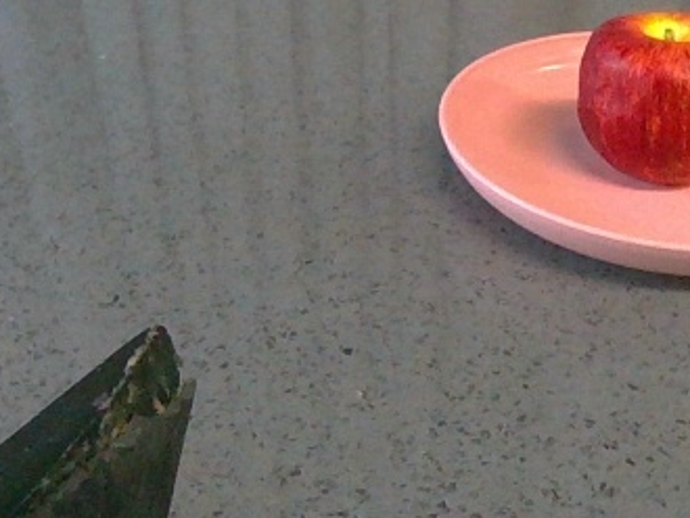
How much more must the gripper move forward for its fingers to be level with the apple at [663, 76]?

Approximately 0.211m.

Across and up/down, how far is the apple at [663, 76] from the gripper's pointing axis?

Shift 0.076m right and 0.060m down.

